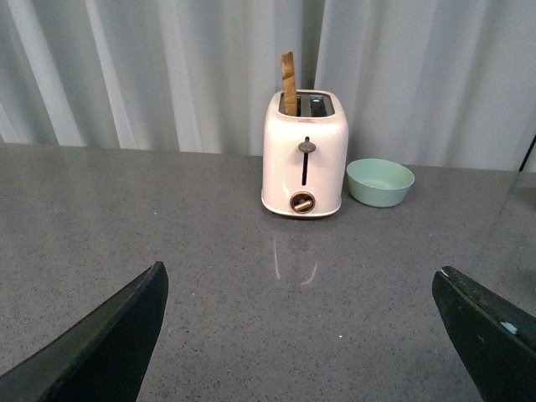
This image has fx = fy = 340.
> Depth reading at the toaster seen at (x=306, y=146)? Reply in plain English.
Looking through the camera, the toaster seen at (x=306, y=146) is about 45.3 cm away.
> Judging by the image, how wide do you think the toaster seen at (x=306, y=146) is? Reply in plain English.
Measured across, the toaster seen at (x=306, y=146) comes to 12.3 cm.
